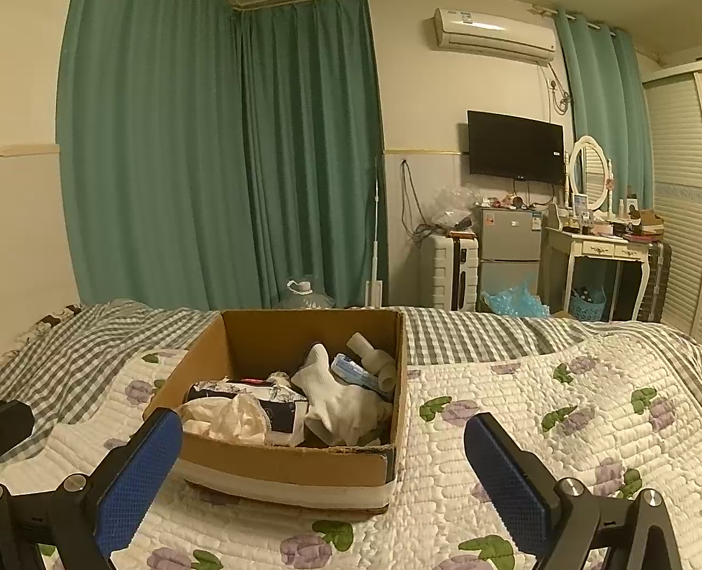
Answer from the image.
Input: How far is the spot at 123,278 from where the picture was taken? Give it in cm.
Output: Maybe 100.4 cm.
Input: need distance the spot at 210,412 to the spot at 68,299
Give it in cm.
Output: Somewhere around 76.3 cm.
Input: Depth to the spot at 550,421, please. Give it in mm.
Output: Approximately 306 mm.
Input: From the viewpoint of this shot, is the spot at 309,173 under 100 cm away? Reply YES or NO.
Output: NO.
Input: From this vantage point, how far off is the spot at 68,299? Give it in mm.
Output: I'd say 676 mm.
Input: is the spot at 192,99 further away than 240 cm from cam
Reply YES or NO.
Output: NO.
